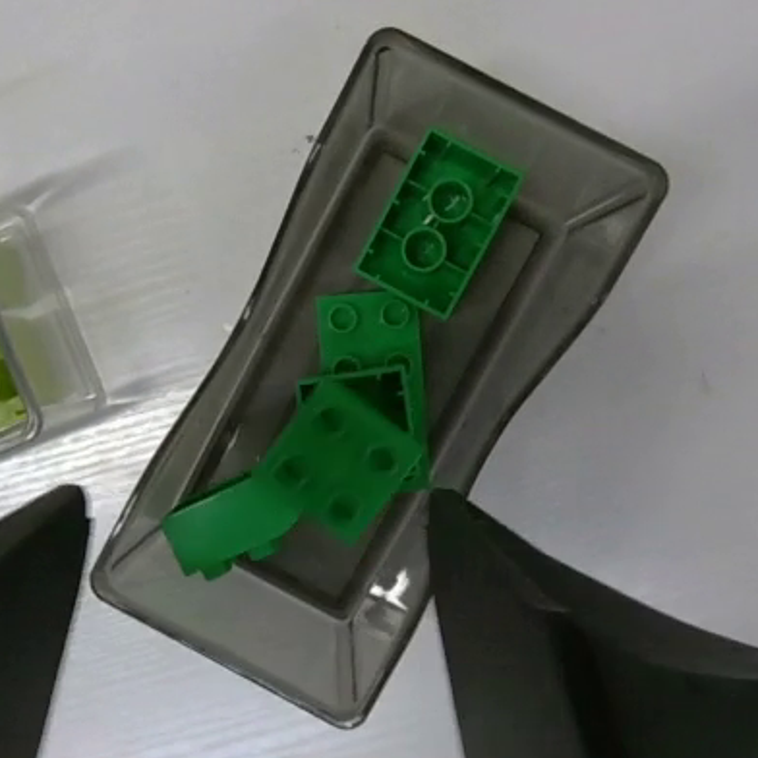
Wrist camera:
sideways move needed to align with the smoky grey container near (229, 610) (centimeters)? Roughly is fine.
1 centimeter left.

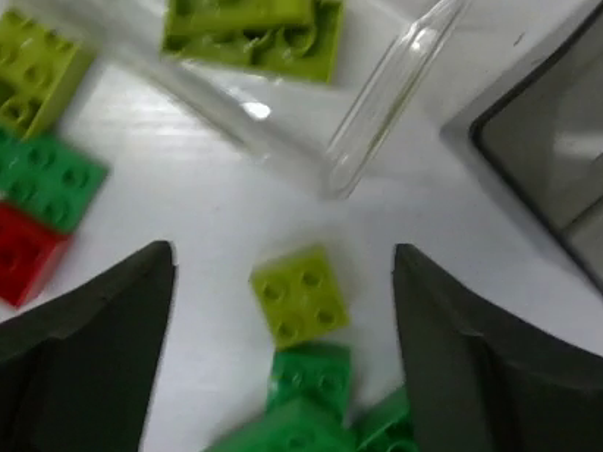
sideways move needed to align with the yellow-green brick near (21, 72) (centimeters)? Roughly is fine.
10 centimeters left.

